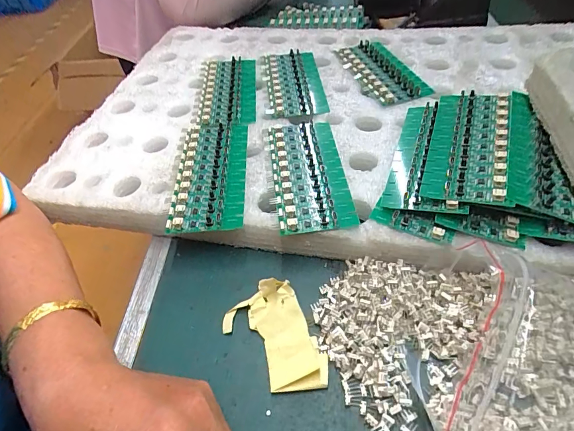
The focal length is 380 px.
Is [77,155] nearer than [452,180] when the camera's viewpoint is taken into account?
No

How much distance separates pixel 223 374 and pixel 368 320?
107 mm

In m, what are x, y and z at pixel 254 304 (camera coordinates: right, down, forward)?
(-0.025, 0.067, 0.287)

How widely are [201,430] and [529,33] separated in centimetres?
57.5

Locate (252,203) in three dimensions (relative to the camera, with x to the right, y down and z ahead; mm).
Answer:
(-30, -10, 325)

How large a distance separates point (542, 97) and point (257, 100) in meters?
0.271

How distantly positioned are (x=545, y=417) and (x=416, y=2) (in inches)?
21.40

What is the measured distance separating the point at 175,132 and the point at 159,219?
112mm

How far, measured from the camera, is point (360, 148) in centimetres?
36.2

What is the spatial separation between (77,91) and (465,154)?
153.5cm

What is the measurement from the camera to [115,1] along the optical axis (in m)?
0.784

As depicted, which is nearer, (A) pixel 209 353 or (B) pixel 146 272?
(A) pixel 209 353

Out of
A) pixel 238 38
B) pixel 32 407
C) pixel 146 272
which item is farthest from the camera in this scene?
pixel 238 38

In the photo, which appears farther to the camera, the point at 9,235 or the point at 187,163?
the point at 187,163

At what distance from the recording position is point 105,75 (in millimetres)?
1401

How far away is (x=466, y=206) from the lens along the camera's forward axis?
0.909ft

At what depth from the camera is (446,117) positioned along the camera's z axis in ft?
1.120

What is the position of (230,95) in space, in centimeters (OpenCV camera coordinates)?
(-6.3, -13.3, 42.4)

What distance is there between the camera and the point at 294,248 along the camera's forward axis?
0.314 m

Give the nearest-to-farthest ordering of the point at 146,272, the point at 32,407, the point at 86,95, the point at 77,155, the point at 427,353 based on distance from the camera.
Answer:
the point at 32,407 < the point at 427,353 < the point at 146,272 < the point at 77,155 < the point at 86,95

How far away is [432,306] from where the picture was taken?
0.873 ft

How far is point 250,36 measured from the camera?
53.6 centimetres

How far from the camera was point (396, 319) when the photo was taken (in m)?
0.266
